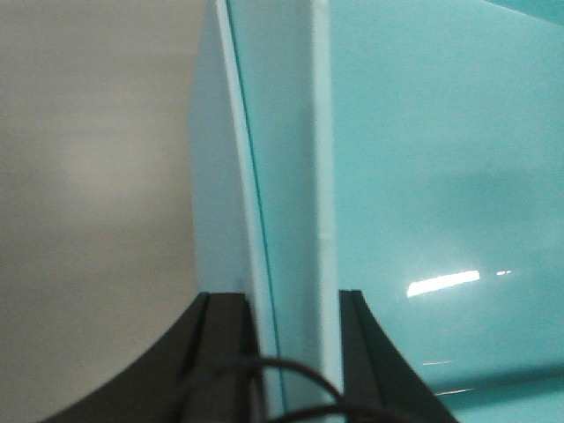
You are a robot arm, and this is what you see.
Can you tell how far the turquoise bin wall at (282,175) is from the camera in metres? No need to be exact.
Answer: roughly 0.10 m
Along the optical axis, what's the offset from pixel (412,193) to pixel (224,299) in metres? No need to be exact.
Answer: roughly -0.11 m
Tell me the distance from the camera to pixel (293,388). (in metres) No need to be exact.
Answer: roughly 0.09 m
